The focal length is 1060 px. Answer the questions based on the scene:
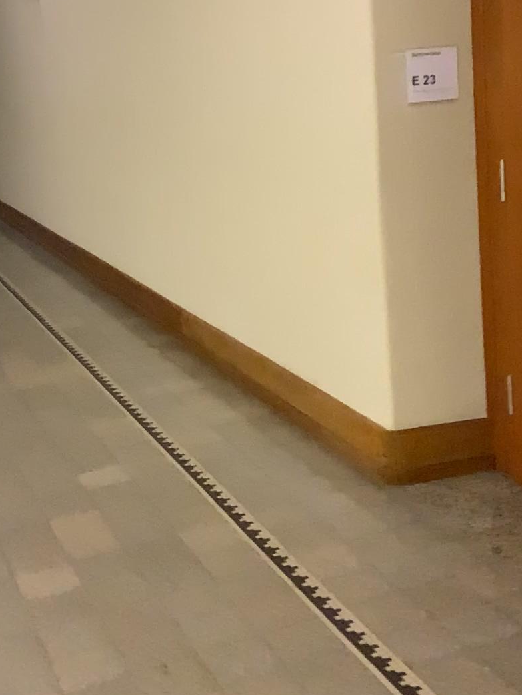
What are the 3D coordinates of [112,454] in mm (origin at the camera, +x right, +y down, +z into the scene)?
(-659, 471, 4833)

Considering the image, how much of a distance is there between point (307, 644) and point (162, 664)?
429 millimetres

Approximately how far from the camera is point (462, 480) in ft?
14.3

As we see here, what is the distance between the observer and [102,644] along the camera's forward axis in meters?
3.38

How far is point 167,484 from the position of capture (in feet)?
14.8

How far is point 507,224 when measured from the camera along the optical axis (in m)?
4.02

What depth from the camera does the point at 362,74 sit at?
396 cm

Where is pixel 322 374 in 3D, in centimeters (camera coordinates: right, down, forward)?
(28, 12, 479)

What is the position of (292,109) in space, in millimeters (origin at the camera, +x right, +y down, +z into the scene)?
(137, -1046, 4597)

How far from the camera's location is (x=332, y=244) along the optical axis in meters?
4.47

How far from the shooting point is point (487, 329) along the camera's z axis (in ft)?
14.1

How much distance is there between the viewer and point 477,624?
329cm

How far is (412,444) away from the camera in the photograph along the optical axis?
14.2ft
